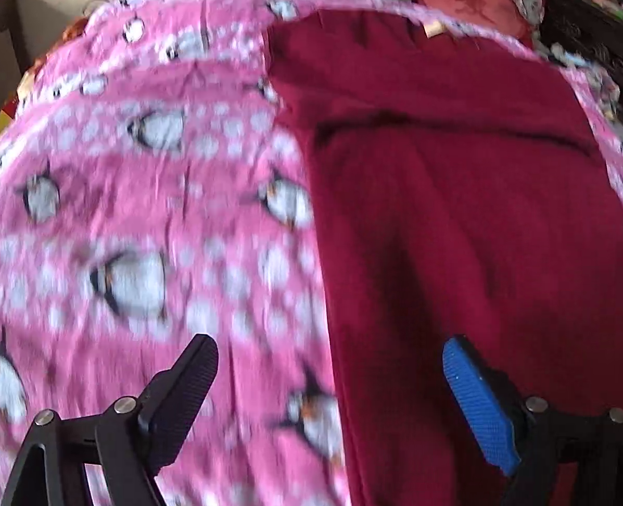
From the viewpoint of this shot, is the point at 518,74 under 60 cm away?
yes
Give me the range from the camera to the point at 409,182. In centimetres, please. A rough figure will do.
I'd say 22 cm.
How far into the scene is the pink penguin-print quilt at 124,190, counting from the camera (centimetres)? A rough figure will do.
Somewhere near 20 cm.
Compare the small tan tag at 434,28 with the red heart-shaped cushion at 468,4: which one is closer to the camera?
The small tan tag sits closer.
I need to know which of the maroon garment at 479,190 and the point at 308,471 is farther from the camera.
It would be the maroon garment at 479,190.
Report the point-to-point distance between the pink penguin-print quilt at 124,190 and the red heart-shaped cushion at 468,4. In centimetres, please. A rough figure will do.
Close to 99 cm.
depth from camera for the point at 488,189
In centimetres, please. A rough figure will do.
It's roughly 23 cm from the lens.
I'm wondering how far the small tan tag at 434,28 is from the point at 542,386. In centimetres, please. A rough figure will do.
Approximately 40 cm.
